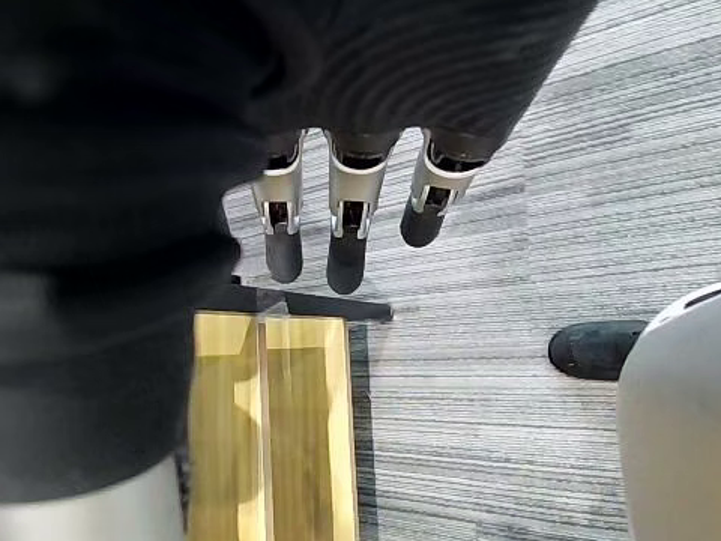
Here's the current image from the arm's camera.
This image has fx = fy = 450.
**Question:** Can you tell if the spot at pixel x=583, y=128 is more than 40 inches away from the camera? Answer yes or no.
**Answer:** No

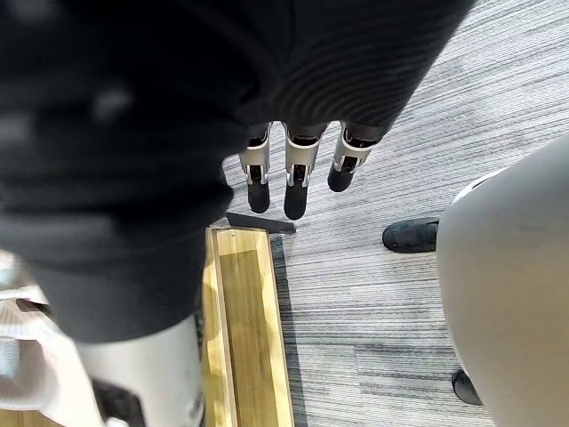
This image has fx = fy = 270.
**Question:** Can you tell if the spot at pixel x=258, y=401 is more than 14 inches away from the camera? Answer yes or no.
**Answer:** Yes

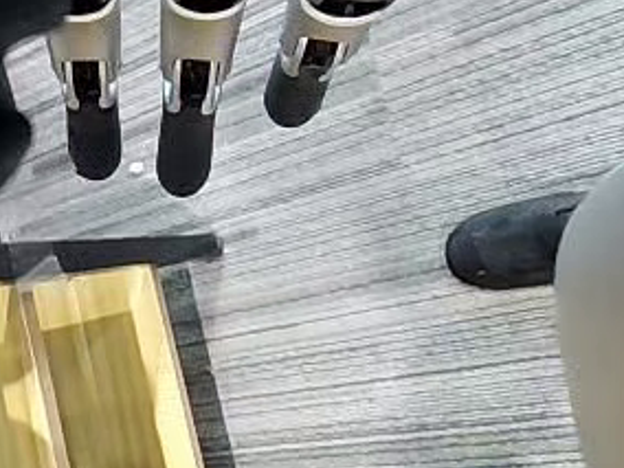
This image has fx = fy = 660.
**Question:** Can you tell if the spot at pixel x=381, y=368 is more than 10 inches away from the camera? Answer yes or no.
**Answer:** Yes

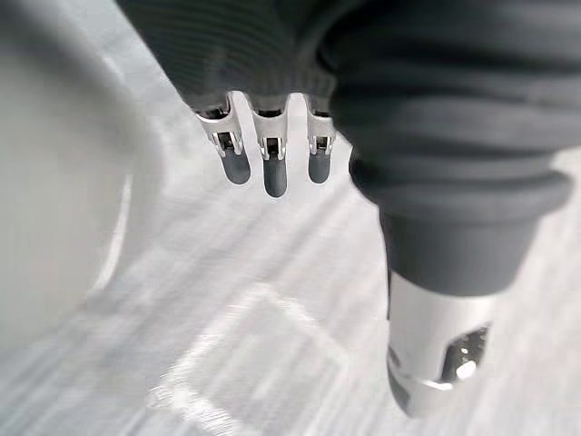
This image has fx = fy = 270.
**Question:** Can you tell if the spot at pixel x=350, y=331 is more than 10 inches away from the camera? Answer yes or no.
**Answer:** Yes

